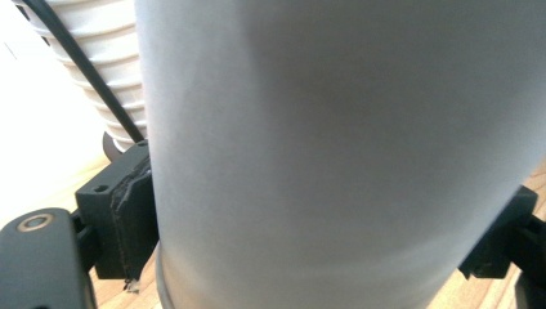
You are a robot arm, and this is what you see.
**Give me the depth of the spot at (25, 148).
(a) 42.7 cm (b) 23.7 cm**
b

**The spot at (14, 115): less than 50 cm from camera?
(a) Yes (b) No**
a

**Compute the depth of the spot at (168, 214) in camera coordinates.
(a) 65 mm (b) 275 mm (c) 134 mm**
a

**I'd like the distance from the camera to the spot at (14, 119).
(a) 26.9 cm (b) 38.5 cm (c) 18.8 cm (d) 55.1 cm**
a

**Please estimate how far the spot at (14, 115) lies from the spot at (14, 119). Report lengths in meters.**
0.008 m

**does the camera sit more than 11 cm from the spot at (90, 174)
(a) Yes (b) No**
a

